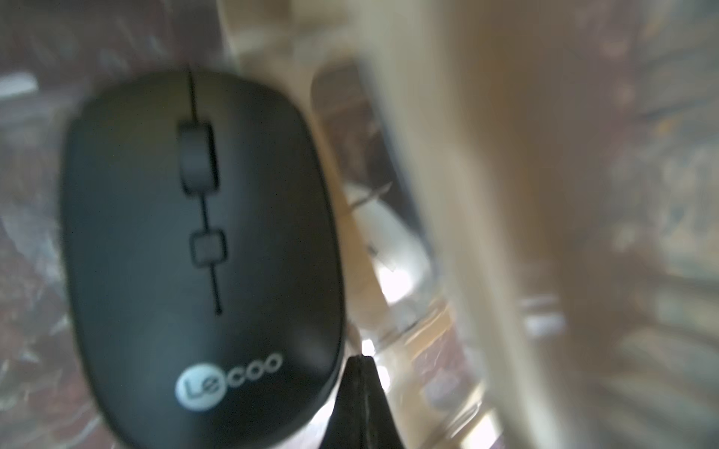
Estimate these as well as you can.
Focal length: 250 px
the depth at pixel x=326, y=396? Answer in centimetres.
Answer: about 8.7 centimeters
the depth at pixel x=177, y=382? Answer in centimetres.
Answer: about 7.2 centimeters
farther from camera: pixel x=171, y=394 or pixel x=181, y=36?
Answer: pixel x=181, y=36
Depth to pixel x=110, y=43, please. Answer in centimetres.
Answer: about 13.4 centimeters
